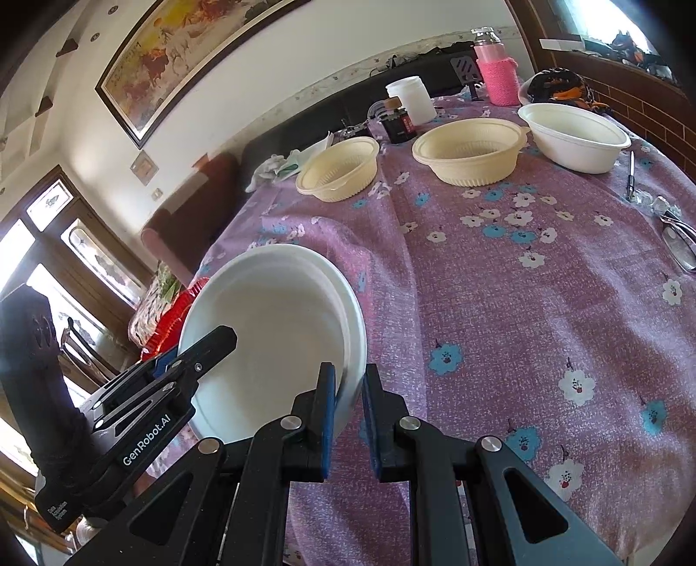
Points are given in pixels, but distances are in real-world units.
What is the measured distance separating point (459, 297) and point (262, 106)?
6.633ft

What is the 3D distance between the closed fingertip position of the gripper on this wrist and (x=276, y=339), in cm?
6.5

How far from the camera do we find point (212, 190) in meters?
1.525

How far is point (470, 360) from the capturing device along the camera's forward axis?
15.8cm

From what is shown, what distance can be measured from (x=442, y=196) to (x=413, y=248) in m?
0.084

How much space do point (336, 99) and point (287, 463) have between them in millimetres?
1776

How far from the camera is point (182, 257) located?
1324 millimetres

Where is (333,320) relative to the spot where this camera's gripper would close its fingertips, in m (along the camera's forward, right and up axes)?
(0.021, -0.007, 0.025)

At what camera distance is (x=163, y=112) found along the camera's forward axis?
4.678 feet

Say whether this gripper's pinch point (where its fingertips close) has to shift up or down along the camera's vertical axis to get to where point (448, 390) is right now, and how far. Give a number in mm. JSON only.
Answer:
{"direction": "down", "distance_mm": 20}

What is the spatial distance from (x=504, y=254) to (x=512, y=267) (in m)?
0.017

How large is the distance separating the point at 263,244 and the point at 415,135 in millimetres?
366

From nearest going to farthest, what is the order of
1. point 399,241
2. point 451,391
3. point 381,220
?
point 451,391
point 399,241
point 381,220

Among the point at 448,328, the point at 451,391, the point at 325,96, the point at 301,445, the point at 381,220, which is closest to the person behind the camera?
the point at 301,445

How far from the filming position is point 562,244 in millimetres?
165

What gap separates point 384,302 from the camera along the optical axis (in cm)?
19.6

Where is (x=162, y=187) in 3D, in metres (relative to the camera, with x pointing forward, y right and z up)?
(2.031, -1.789, 1.117)

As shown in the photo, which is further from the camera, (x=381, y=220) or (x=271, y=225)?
(x=271, y=225)

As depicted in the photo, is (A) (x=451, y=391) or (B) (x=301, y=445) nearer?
(B) (x=301, y=445)

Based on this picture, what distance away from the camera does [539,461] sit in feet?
0.308

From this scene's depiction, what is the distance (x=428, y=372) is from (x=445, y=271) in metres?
0.091

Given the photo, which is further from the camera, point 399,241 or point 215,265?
point 215,265

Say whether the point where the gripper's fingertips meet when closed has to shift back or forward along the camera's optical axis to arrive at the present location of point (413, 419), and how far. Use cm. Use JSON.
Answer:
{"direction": "back", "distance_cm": 5.2}

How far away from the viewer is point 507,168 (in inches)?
9.07

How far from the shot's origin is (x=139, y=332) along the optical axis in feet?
6.732

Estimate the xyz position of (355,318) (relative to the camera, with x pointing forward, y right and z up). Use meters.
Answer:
(0.125, 0.005, -0.008)

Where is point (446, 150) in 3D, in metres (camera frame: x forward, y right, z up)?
(0.312, 0.143, 0.210)
